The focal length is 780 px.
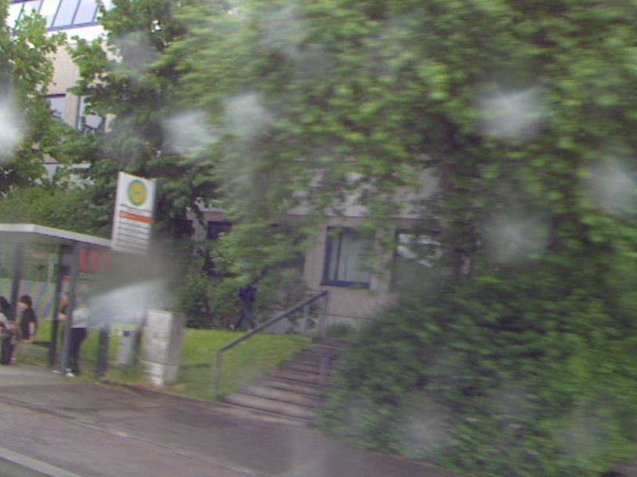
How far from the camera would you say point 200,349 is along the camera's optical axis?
49.8ft

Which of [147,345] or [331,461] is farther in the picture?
[147,345]

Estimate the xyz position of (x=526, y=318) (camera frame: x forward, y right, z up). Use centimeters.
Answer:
(907, 246, -91)

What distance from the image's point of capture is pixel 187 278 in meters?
22.0

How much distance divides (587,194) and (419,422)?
3354 millimetres

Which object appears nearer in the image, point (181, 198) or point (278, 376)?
point (278, 376)

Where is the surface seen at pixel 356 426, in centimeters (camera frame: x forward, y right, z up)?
(1016, 51, -242)

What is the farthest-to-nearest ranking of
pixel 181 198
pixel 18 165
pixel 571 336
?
pixel 18 165, pixel 181 198, pixel 571 336

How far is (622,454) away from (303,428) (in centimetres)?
412

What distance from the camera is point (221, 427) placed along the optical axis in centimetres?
1005

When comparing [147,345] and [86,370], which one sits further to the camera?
[147,345]

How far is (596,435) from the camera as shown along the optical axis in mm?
8536

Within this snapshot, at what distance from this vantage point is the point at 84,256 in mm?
13807

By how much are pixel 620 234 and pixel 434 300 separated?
2558 millimetres

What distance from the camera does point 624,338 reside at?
881 centimetres

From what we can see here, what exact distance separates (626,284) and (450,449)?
2779mm

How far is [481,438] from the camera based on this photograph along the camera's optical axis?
9063 millimetres

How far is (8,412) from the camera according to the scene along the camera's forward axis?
901 cm

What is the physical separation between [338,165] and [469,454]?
369cm

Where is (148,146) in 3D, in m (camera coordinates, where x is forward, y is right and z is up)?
(21.40, -4.59, 2.35)

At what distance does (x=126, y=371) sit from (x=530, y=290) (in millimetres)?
7405

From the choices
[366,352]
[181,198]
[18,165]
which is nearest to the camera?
[366,352]

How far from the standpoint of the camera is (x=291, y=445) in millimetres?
9303
